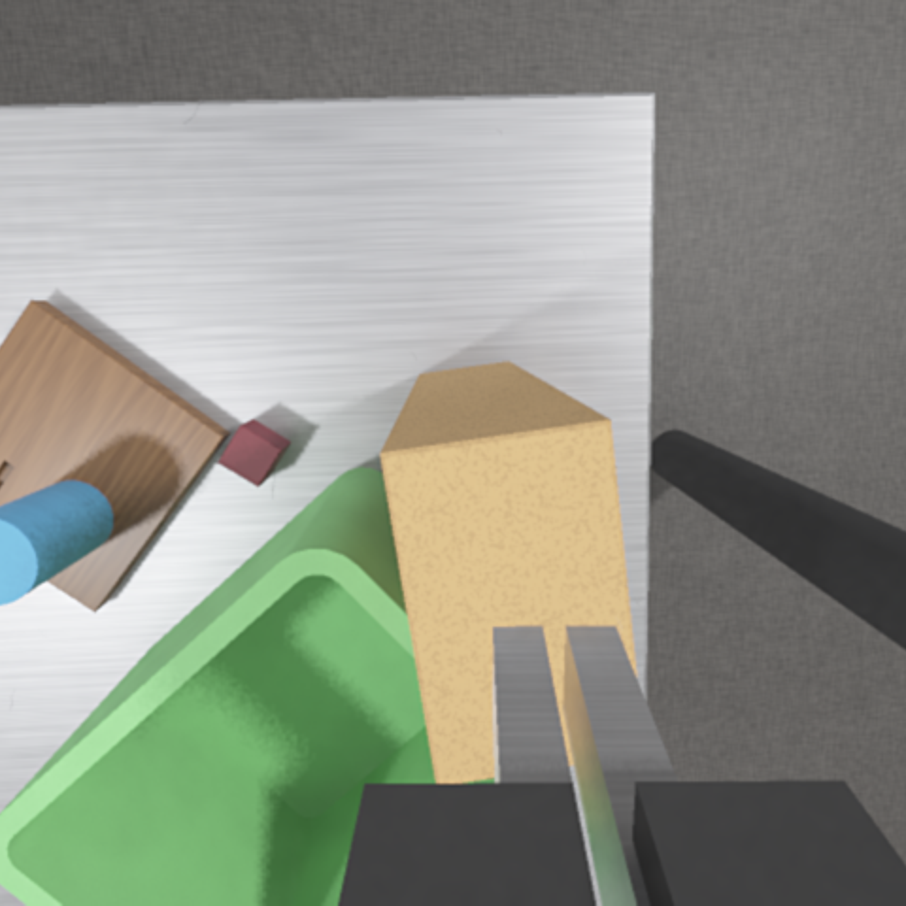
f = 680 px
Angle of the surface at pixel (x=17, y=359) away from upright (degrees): 90
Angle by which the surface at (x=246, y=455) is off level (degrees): 0
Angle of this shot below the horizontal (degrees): 79
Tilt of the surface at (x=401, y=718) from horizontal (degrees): 0
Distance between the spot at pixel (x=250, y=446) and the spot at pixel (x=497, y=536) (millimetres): 203
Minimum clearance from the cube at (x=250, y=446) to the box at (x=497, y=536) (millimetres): 64
